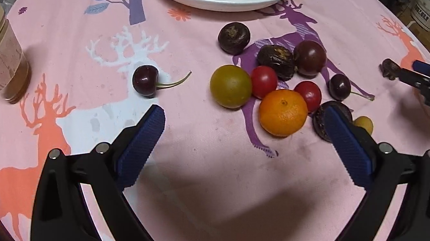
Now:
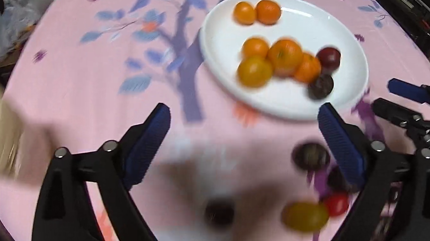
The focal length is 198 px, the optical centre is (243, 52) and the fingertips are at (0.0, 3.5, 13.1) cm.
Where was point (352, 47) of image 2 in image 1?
out of view
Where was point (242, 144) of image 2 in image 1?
[174, 31]
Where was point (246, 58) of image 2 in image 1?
out of view
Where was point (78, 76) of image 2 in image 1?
[53, 12]
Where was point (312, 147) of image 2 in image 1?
[233, 25]
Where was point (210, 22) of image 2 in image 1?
out of view
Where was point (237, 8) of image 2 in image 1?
out of view
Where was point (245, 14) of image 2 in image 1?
out of view
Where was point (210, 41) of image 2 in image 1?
out of view
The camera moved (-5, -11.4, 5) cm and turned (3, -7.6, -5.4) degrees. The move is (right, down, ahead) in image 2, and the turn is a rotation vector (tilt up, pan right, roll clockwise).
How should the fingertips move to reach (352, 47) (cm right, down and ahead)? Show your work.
Match in image 1: out of view, so can't triangulate
Depth by eye ≈ 29.9 cm
Right of the camera ≈ 18.4 cm
Down from the camera ≈ -1.0 cm
From the fingertips = (right, down, depth) - fingertips = (18.4, -1.0, 29.9) - (0.0, 3.5, 13.1) = (18.4, -4.5, 16.8) cm
Between the fingers? no
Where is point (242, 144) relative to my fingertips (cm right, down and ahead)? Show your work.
Match in image 1: (174, 31)
Lens distortion: too large to triangulate
Depth by eye ≈ 18.9 cm
Right of the camera ≈ -0.2 cm
Down from the camera ≈ 9.5 cm
From the fingertips = (right, down, depth) - fingertips = (-0.2, 9.5, 18.9) - (0.0, 3.5, 13.1) = (-0.2, 6.0, 5.8) cm
Between the fingers? no
